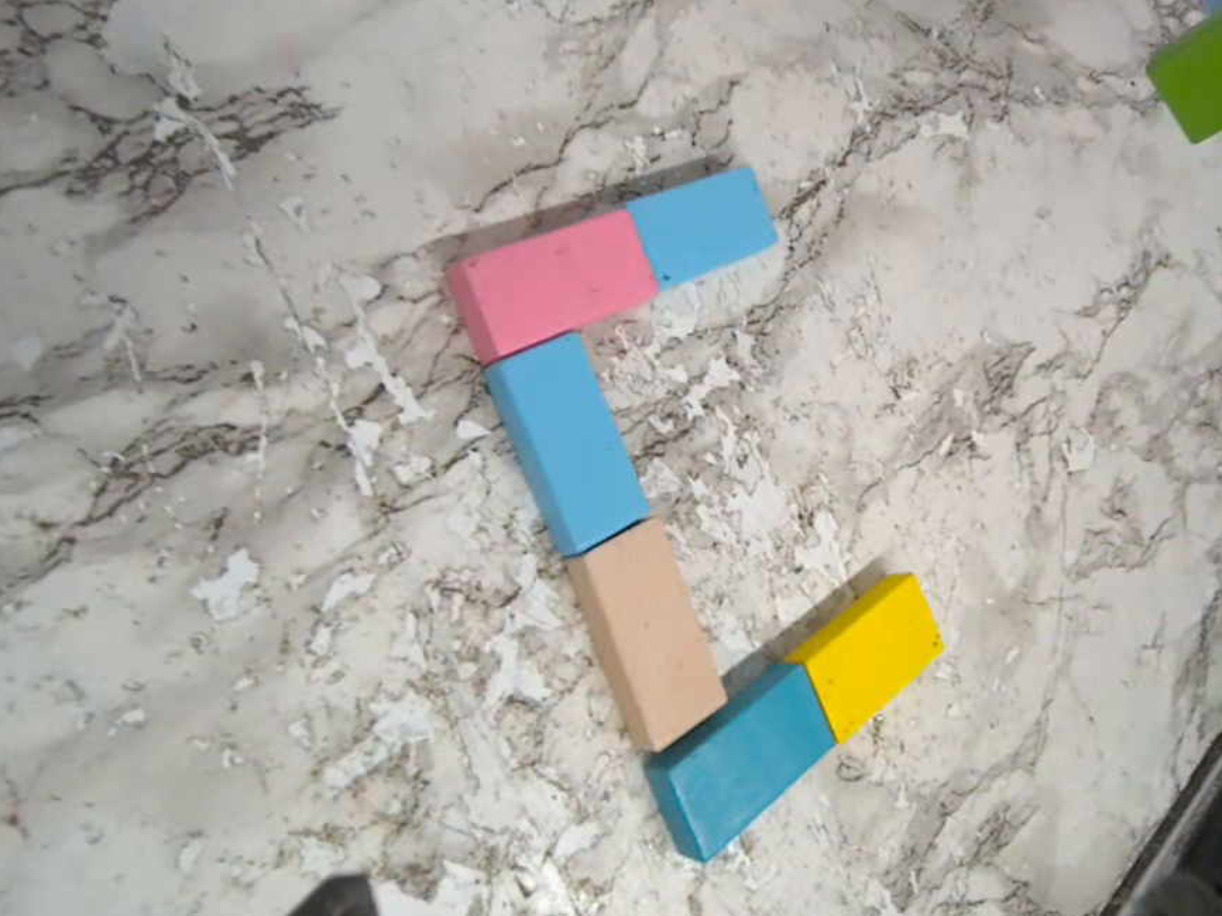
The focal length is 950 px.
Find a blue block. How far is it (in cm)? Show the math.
Pixel: (575, 456)
Opposite edges: (528, 349), (607, 538)
Size in pixels = sqrt((607 - 528)**2 + (538 - 349)**2) = 205 px
Physical size ~ 5.8 cm
Distance from the camera = focal length * physical size / size in pixels = 950 * 5.8 / 205 = 26.9 cm
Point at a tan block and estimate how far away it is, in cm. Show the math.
Pixel: (649, 638)
Opposite edges: (611, 538), (683, 734)
Size in pixels = sqrt((683 - 611)**2 + (734 - 538)**2) = 209 px
Physical size ~ 6.0 cm
Distance from the camera = focal length * physical size / size in pixels = 950 * 6.0 / 209 = 27.3 cm
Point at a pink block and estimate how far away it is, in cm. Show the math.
Pixel: (575, 274)
Opposite edges: (462, 317), (643, 249)
Size in pixels = sqrt((643 - 462)**2 + (317 - 249)**2) = 193 px
Physical size ~ 6.2 cm
Distance from the camera = focal length * physical size / size in pixels = 950 * 6.2 / 193 = 30.5 cm
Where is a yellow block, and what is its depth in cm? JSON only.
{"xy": [867, 657], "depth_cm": 33.4}
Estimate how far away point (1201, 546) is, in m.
0.497
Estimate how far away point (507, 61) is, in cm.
31.3
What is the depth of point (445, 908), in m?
0.255
